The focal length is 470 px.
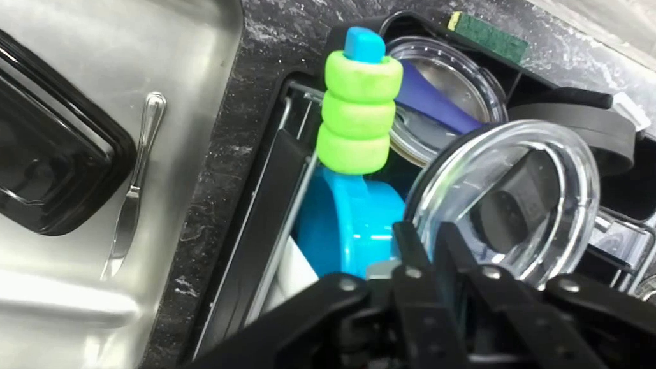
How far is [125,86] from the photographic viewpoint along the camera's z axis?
0.505 metres

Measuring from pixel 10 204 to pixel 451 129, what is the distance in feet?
1.494

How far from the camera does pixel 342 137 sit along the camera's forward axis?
230mm

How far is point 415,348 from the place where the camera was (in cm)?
8.8

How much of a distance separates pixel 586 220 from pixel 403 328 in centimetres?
13.0

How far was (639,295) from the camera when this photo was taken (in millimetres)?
623

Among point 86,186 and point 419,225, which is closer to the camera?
point 419,225

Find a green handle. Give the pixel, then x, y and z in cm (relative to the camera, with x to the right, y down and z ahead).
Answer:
[360, 113], at (1.5, -3.4, 22.1)

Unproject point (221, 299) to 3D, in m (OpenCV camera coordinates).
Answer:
(-0.082, 0.089, 0.363)

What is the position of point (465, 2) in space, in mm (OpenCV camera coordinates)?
(127, -168, 433)

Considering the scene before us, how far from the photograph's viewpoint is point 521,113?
272mm

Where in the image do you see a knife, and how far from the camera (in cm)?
(136,183), 54.0 cm

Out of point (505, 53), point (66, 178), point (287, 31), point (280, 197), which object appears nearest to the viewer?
point (280, 197)

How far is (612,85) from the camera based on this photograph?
506mm

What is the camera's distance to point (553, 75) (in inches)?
18.90

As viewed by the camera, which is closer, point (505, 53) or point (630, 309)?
point (630, 309)

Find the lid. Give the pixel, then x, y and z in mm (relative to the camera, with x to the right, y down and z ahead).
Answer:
(514,198), at (77, 6, 190)

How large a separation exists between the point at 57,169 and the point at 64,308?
177 mm

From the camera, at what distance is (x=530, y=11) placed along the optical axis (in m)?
0.451

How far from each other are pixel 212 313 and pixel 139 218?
22.9 centimetres
